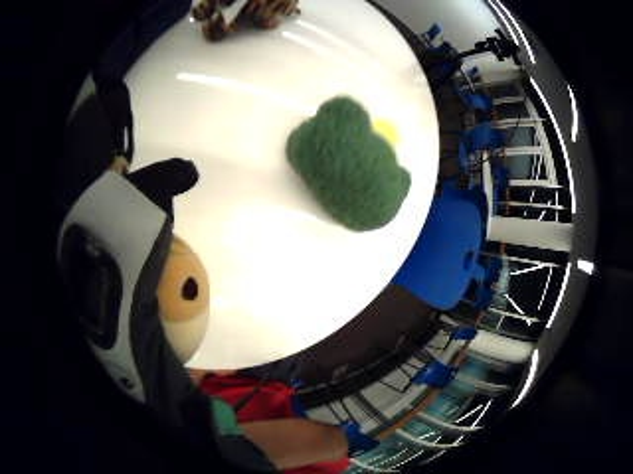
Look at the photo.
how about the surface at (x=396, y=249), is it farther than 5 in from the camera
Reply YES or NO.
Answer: YES
